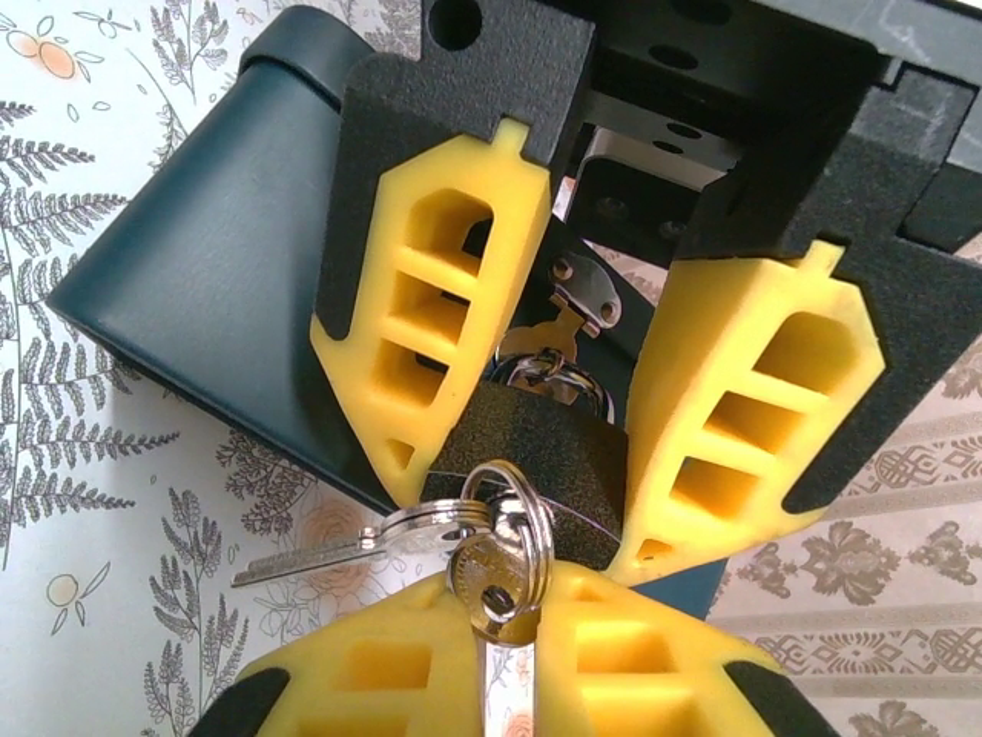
required lateral move for the box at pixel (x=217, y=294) - Left
the padlock sideways distance from gripper - Right by 0.4 cm
the key offset from fingertips - Left by 0.1 cm / up by 1.2 cm / back by 1.0 cm
Image vertical correction to aim the gripper at the padlock - Up
forward gap from the gripper tips along the tool axis to the box - 2.9 cm
